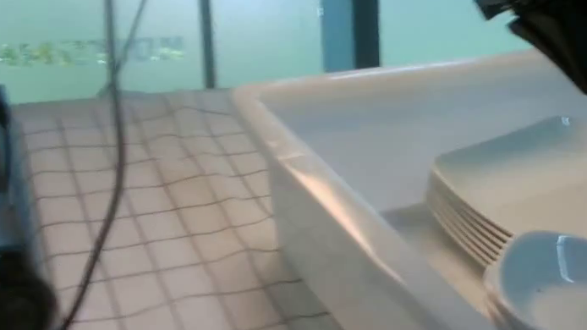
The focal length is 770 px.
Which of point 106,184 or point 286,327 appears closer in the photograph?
point 286,327

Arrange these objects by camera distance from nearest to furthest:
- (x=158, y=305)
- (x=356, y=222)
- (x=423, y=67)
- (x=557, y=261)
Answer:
(x=356, y=222), (x=557, y=261), (x=158, y=305), (x=423, y=67)

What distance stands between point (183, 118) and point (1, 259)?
1.633 ft

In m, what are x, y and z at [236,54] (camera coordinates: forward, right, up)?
(1.172, -0.083, 0.164)

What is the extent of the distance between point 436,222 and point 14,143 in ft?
1.48

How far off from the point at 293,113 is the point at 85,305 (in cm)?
22.6

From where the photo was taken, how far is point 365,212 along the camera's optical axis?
491mm

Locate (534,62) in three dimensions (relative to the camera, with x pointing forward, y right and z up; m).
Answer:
(0.773, 0.248, 0.107)

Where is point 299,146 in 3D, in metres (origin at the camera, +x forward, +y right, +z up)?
(0.569, 0.005, 0.013)

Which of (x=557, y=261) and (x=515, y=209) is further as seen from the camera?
(x=515, y=209)

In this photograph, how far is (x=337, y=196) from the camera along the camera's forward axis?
19.99 inches

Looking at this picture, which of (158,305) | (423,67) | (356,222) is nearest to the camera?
(356,222)

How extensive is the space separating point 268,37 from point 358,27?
13.8cm

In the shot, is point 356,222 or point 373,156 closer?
point 356,222

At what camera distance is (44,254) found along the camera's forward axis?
0.68m

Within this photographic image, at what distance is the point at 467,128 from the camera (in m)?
0.76

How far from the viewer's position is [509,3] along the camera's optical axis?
1.629 feet

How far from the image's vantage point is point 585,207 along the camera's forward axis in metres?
0.71

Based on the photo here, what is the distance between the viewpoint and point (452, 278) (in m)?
0.67

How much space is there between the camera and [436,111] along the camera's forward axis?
735 millimetres

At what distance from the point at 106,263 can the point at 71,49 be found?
0.50 meters

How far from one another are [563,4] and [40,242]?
0.47 metres

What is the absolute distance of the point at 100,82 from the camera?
3.642 feet
